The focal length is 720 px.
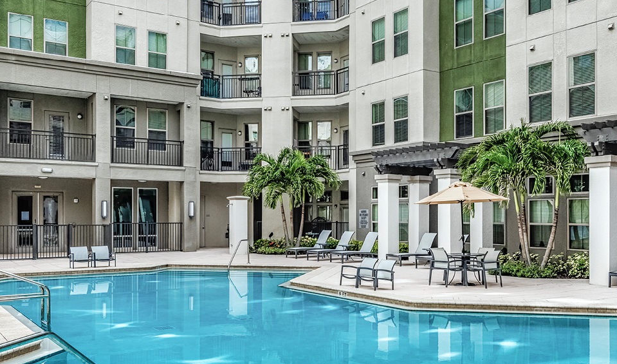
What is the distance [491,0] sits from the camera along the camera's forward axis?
22748 mm

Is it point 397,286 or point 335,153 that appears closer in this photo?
point 397,286

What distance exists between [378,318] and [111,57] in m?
17.8

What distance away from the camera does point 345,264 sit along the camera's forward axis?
20457 mm

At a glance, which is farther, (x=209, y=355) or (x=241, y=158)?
(x=241, y=158)

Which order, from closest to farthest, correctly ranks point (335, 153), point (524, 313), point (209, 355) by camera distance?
point (209, 355)
point (524, 313)
point (335, 153)

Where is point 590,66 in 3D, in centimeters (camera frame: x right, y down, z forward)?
(760, -312, 1937)

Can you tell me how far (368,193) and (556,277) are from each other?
386 inches

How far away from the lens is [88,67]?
26632 mm

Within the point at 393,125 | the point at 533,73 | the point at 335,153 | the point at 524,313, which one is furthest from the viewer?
the point at 335,153

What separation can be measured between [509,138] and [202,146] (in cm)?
1659

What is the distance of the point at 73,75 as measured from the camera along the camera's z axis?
86.4 ft

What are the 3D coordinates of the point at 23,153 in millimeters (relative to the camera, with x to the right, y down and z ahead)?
(-10534, -1056, 26278)

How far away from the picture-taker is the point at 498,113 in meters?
22.5

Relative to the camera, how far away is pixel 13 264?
73.9 ft

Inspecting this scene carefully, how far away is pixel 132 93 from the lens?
27.8m

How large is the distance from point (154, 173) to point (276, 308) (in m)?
13.9

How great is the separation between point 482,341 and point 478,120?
41.6 feet

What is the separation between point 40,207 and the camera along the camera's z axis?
2759 centimetres

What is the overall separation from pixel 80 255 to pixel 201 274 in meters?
3.69

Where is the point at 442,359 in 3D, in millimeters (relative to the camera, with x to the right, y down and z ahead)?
(1944, 2547, 10681)

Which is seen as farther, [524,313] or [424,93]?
[424,93]

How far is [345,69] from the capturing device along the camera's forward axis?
30654 millimetres
